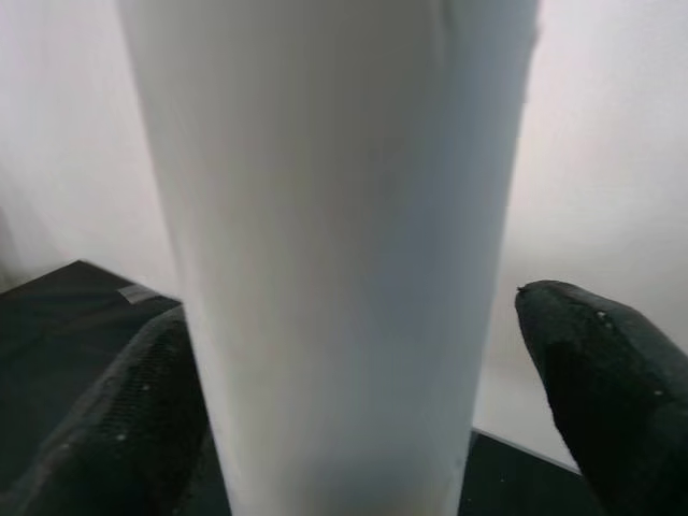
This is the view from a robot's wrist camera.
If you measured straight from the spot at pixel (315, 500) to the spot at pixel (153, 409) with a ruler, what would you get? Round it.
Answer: 3 centimetres
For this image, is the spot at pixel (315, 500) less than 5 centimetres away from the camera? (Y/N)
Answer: N
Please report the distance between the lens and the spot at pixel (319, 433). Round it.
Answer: 6 centimetres
